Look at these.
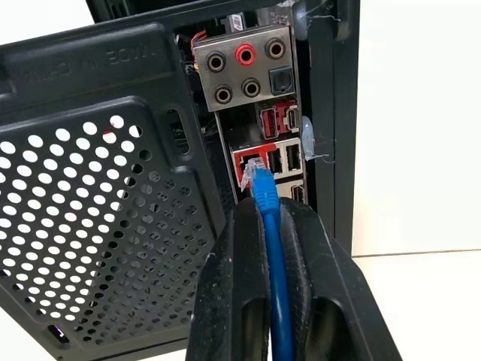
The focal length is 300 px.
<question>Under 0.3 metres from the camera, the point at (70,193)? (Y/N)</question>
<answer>Y</answer>
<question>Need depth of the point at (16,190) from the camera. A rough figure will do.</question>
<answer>Around 0.11 metres</answer>
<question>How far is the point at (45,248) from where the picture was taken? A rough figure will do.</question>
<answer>Around 0.13 metres</answer>
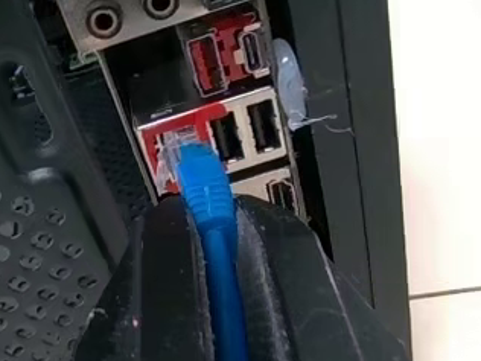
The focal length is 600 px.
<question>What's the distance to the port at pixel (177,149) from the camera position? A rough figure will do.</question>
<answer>Around 0.11 metres</answer>
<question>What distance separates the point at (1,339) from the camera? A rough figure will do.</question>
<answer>Around 0.13 metres</answer>
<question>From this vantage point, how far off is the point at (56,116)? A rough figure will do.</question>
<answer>Around 0.11 metres</answer>
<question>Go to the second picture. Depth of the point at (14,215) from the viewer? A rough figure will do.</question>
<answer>Around 0.11 metres</answer>
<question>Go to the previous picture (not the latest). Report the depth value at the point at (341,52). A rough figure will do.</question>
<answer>Around 0.11 metres</answer>
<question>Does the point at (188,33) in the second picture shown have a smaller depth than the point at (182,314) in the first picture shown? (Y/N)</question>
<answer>Y</answer>
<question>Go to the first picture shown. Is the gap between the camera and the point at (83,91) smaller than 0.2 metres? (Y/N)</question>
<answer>Y</answer>
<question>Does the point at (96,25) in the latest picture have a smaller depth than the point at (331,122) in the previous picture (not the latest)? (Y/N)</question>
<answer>Y</answer>
